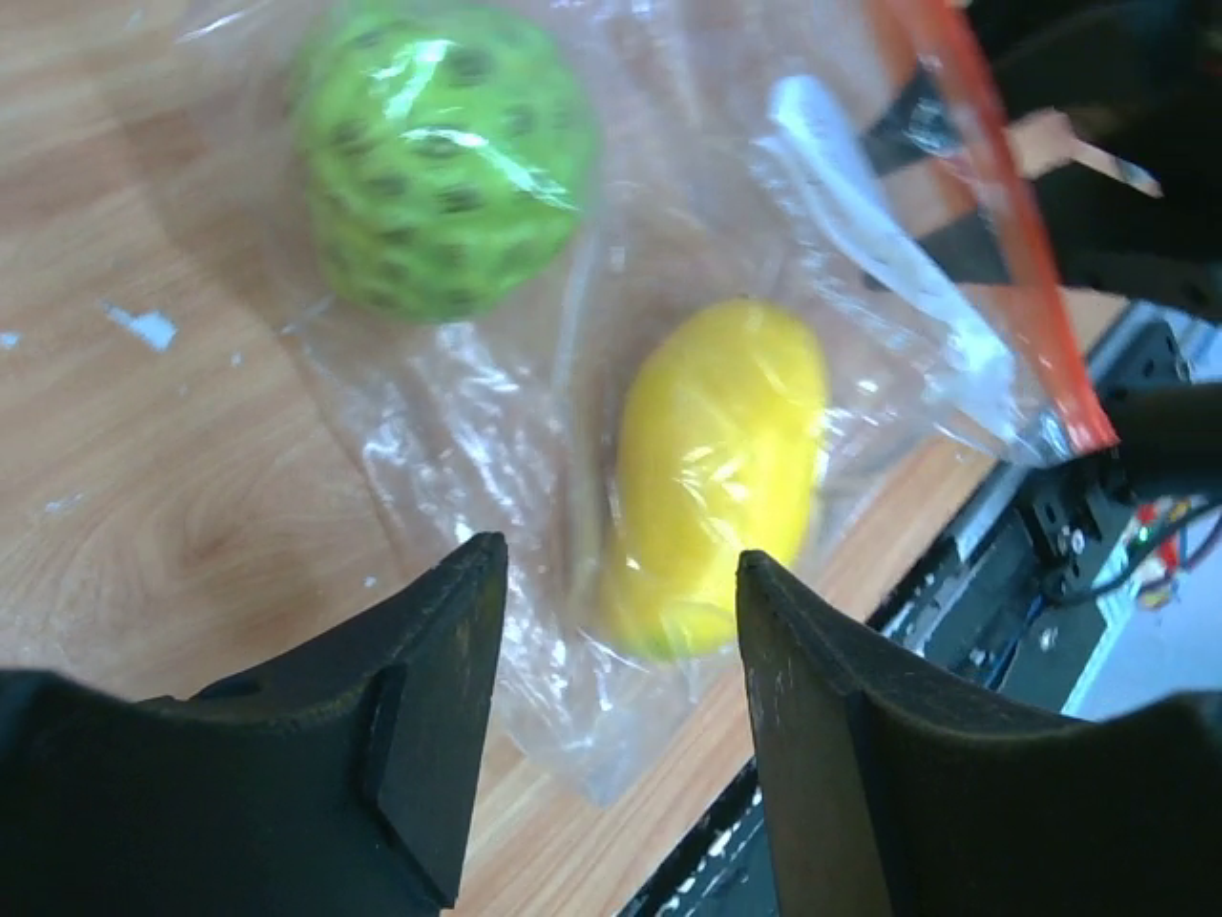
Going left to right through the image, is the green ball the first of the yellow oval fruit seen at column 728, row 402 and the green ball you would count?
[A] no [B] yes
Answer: [B] yes
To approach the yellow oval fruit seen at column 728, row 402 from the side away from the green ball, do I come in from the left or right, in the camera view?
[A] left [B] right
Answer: [B] right
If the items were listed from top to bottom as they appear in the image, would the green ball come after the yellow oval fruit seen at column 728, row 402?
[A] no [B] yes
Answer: [A] no
